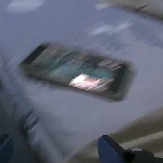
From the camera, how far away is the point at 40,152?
0.873 feet

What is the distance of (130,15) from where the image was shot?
488mm

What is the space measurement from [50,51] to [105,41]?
0.338 ft

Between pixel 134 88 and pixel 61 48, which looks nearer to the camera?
pixel 134 88

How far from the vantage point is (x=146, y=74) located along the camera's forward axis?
333 millimetres

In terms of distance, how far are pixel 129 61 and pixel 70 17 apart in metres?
0.190

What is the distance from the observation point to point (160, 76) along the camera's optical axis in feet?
1.081

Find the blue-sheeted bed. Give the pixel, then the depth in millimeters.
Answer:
(87,30), 435 millimeters

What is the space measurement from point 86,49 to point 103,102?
0.127 metres

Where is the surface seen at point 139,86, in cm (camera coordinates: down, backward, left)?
(0.7, -31.3, -8.3)

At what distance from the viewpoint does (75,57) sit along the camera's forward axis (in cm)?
36.4

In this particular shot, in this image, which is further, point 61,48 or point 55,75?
point 61,48

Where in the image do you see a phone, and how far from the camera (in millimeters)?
(77, 71), 336 millimeters

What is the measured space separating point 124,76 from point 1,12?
0.370 m

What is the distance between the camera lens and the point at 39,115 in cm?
28.5

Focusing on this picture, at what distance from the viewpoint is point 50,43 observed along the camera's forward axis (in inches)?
15.80

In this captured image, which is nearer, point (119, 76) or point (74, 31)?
point (119, 76)

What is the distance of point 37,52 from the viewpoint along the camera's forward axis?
14.88 inches

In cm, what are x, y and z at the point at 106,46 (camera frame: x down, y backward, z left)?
(-6.2, -39.2, -4.4)
